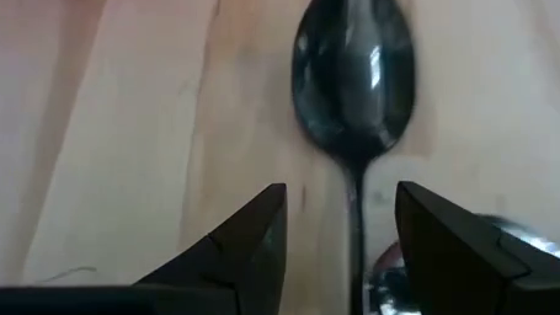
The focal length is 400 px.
(1) In this picture, how far from the camera is the dark spoon at (356,57)? Answer in mm. Use a full sentence.
Solution: From where the picture was taken, the dark spoon at (356,57) is about 127 mm away.
(2) Is the camera more than 200 mm away from the point at (212,33)? (Y/N)
Solution: N
(3) whether the point at (523,51) is farther from the viewer than the point at (385,91)
(Y/N)
Solution: Y
